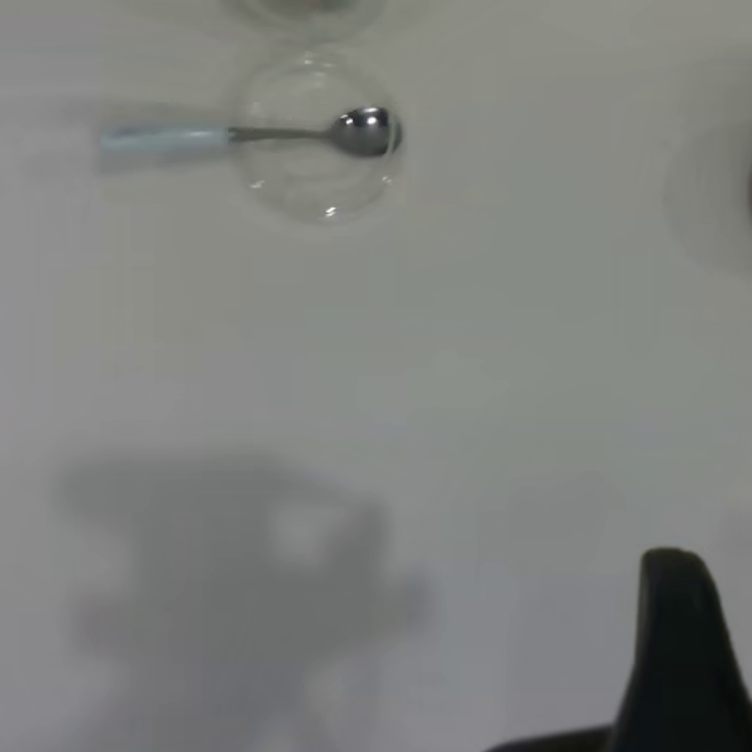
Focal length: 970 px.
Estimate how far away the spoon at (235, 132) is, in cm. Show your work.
True span ~ 14.4 cm
Opposite edges: (107, 132), (401, 132)
Span in pixels = 401 - 107 = 294 px
Distance = focal length * true span / span in pixels = 970 * 14.4 / 294 = 47.5 cm
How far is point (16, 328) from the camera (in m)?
0.464
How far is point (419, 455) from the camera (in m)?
0.503
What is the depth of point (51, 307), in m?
0.468
